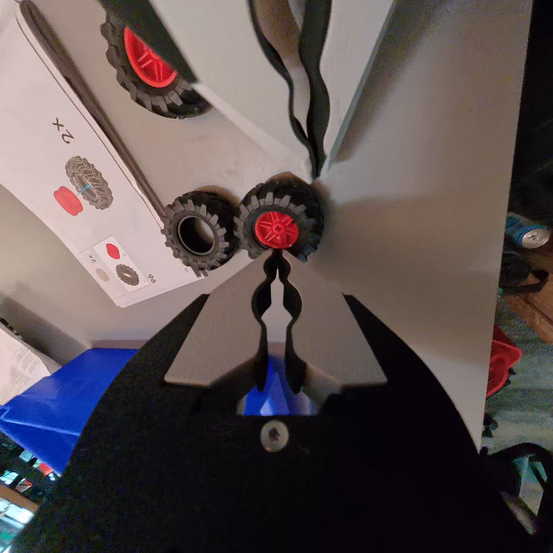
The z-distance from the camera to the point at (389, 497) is 1.6 inches.
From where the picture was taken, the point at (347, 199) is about 5.9 inches away.
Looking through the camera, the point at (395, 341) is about 3.0 inches away.
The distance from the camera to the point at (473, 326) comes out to 6.7 inches.
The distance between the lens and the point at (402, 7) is 4.1 inches.
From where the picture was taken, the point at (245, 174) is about 6.2 inches away.
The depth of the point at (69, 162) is 7.0 inches.
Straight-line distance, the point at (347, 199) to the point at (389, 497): 5.6 inches.
